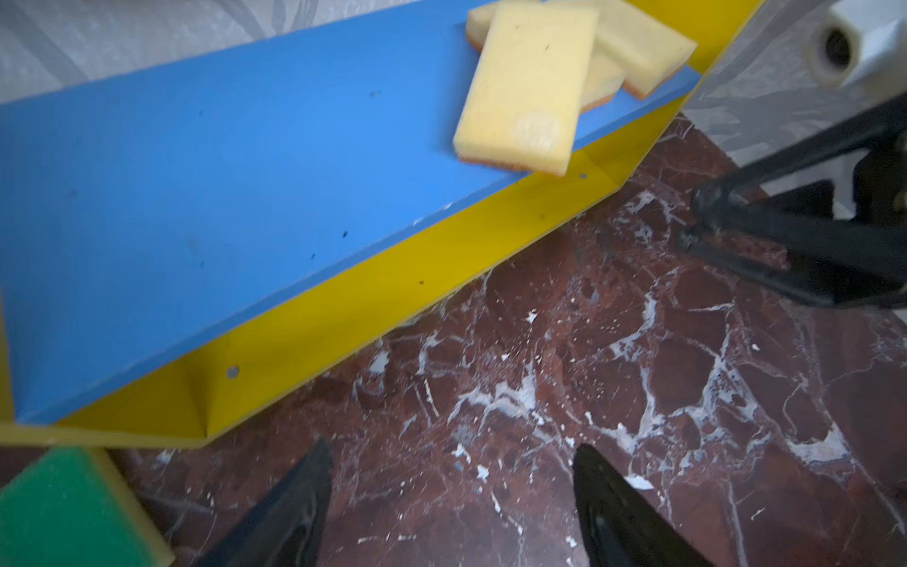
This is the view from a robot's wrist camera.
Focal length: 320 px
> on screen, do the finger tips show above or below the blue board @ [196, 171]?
In the shot, the finger tips are below the blue board @ [196, 171].
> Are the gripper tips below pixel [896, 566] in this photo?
No.
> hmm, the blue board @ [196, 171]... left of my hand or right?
That's left.
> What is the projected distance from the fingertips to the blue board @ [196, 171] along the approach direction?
I'd say 0.139 meters.
